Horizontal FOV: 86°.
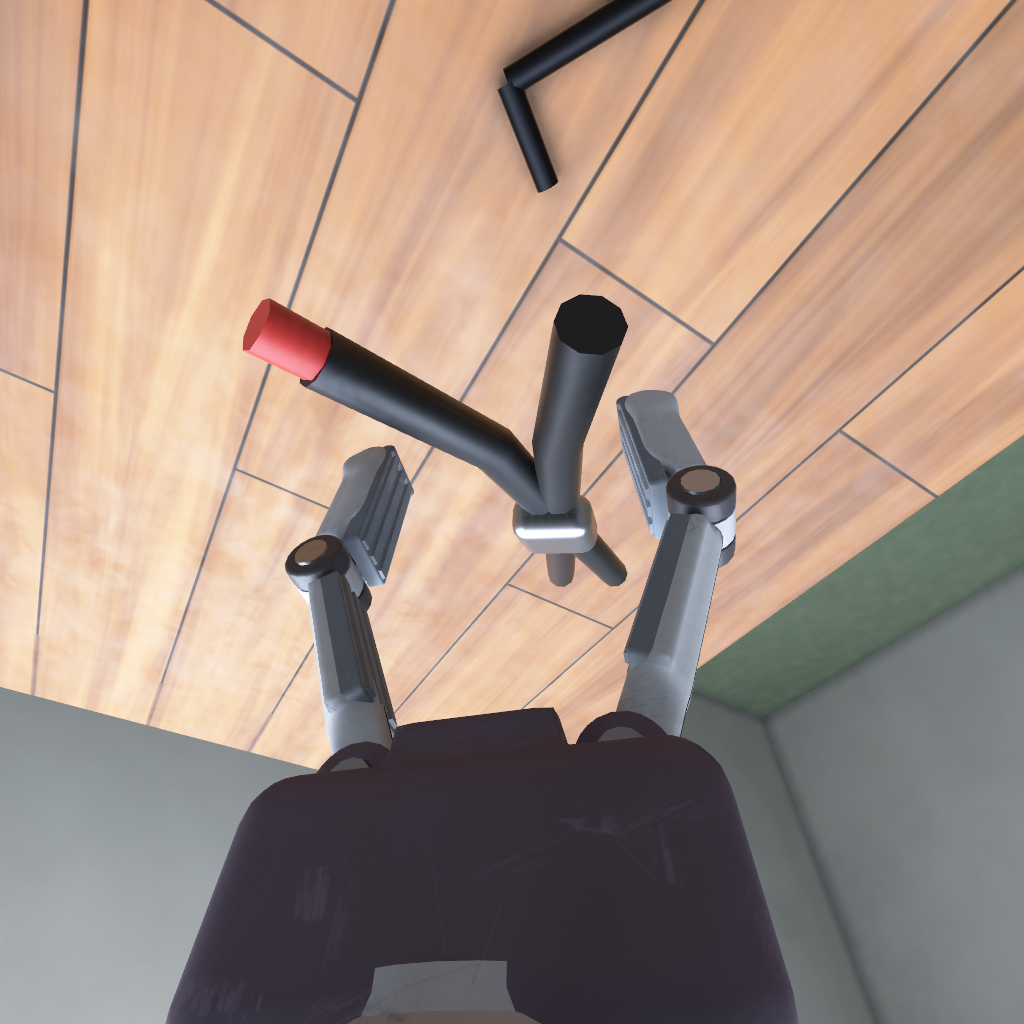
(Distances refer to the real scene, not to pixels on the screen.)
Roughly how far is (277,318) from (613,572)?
0.167m

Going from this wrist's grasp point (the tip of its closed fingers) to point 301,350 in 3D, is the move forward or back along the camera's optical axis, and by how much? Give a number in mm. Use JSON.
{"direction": "back", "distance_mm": 36}

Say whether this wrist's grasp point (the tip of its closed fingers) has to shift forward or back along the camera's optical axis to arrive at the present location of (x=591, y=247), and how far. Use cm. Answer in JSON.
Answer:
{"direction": "forward", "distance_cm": 18.3}

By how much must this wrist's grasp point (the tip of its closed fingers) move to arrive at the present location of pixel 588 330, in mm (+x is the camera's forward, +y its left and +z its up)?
(-42, -13, 20)

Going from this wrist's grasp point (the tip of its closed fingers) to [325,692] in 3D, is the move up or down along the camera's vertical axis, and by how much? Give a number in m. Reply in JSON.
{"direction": "down", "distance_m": 0.036}

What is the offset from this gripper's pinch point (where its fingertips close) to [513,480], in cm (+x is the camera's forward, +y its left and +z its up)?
(0.6, -0.1, -0.1)

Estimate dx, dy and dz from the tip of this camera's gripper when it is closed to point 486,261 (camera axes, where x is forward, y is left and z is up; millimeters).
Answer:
(188, 14, 137)

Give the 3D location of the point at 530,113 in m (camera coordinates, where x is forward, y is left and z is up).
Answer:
(0.265, -0.009, 0.194)

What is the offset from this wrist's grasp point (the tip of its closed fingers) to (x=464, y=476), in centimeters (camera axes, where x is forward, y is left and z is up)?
(28.5, 3.5, 1.8)

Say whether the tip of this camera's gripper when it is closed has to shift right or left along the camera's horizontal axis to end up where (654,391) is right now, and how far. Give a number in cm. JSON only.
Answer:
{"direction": "right", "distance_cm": 3.4}

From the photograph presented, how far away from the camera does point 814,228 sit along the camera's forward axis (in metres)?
0.305

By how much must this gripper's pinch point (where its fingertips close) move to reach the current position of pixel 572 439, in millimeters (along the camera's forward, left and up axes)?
(-17, -13, 6)

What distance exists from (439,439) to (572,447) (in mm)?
28

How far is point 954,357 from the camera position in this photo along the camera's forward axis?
0.351 metres

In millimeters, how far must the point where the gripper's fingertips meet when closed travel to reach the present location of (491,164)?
235

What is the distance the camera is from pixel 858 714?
1.770 m

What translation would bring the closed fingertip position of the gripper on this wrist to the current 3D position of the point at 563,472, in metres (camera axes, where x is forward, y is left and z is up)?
(-0.001, -0.013, 0.000)

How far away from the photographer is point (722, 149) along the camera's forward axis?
28.2cm

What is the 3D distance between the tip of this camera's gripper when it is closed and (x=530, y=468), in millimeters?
11

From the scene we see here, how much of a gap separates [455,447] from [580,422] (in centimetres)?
2.9
